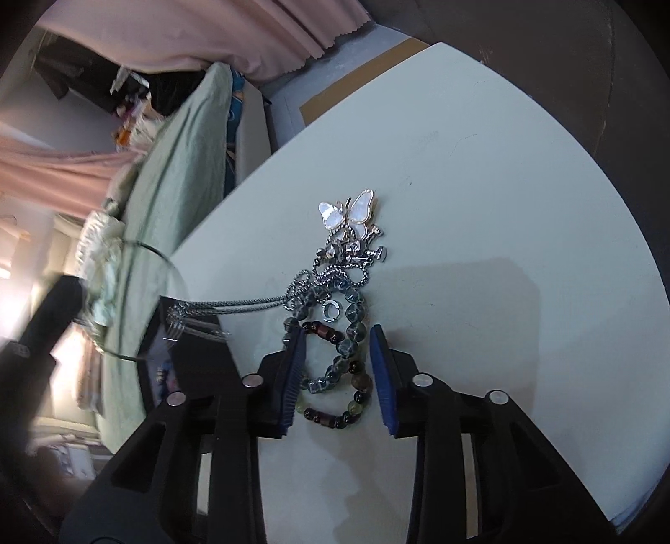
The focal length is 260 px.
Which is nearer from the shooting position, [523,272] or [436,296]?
[523,272]

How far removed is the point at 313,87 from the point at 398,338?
1.38 metres

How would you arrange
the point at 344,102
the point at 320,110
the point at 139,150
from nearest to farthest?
the point at 344,102 → the point at 320,110 → the point at 139,150

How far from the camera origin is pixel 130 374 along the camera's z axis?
1.252 ft

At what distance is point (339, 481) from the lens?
11.4 centimetres

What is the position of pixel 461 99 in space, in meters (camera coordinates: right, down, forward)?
(0.085, -0.113, 0.130)

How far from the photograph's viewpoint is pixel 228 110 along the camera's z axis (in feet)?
2.48

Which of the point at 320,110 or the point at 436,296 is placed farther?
the point at 320,110

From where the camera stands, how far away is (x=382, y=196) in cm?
15.1

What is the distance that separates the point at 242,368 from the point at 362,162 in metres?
0.18

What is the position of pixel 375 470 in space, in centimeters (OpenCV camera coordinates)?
(2.2, 11.0, 10.6)

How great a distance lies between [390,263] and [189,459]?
12.7 centimetres

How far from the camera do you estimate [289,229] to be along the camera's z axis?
0.19m

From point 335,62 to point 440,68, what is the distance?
4.360 feet

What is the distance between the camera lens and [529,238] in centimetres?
9.5

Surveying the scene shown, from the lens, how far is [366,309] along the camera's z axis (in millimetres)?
140

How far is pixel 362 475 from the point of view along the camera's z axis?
0.356 feet

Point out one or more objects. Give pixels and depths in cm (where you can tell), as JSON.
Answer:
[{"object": "white butterfly pendant", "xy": [350, 214], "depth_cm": 15.6}, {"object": "white table", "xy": [503, 209], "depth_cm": 10.6}, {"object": "silver chain", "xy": [251, 302]}]
